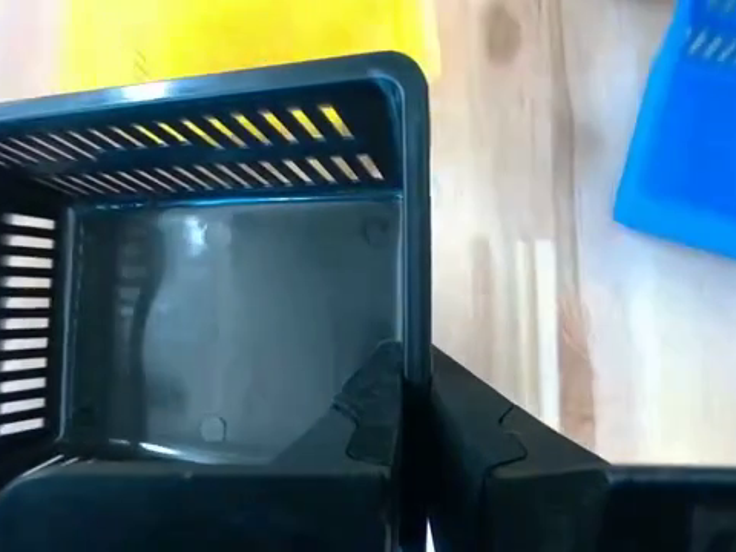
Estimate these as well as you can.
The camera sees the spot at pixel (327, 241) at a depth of 155mm.
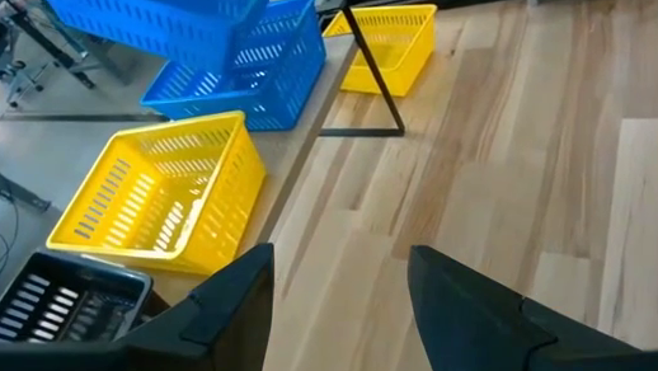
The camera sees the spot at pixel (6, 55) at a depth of 4039mm.
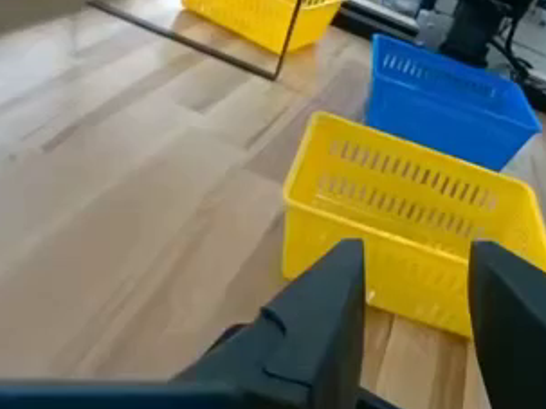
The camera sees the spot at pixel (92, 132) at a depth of 404mm.
